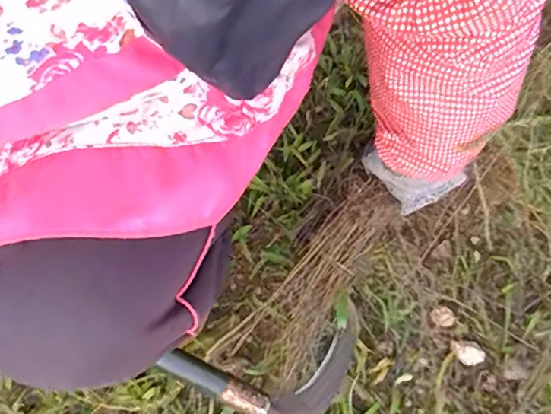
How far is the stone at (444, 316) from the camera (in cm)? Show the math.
Endpoints: (429, 317), (456, 317)
True span ≈ 3.3 cm
Span in pixels = 456 - 429 = 27 px
Focal length ≈ 530 px
Depth = focal length × true span / span in pixels = 530 × 3.3 / 27 = 64.8 cm
